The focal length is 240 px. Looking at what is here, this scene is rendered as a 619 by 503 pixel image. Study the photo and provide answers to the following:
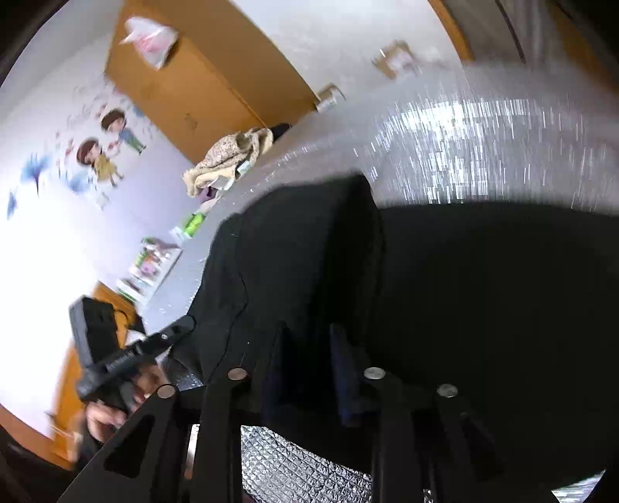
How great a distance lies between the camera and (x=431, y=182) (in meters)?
0.17

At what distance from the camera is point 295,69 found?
1.15 metres

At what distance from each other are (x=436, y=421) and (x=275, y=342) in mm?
69

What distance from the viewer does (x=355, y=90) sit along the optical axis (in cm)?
115.4

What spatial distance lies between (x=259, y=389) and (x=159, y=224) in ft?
5.58

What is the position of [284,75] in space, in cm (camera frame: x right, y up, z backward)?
(-14.4, 113.9, -108.9)

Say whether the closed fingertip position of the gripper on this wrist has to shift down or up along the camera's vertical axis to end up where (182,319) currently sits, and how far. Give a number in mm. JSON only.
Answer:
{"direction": "down", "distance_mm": 25}

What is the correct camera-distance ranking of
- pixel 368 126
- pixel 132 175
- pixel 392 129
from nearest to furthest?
pixel 392 129 < pixel 368 126 < pixel 132 175

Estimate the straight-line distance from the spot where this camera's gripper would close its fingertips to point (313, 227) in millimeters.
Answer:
59

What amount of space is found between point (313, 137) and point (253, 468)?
1.621 ft

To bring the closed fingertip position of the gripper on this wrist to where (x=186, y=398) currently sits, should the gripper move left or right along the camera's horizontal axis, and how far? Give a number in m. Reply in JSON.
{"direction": "left", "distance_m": 0.043}

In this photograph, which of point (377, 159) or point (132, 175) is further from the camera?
point (132, 175)

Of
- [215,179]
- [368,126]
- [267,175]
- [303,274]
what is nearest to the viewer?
[303,274]

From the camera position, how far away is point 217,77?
32.06 inches

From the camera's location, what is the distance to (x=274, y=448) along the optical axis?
11.0cm

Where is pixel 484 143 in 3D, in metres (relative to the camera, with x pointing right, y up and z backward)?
(0.160, 0.111, -0.151)

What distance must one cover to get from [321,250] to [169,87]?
1.52 m

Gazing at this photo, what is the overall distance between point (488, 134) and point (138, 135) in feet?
6.29

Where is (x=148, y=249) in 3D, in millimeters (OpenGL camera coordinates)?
(-990, 101, -1243)

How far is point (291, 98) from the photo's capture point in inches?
45.08

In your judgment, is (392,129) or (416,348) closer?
(416,348)

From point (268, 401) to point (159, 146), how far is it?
1.89m

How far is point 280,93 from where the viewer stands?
108.7 centimetres

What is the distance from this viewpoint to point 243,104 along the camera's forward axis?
0.94 m

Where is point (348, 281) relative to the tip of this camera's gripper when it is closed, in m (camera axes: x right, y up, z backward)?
(0.021, 0.028, -0.002)

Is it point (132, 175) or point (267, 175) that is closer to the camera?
point (267, 175)

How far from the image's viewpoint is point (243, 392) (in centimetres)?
7.0
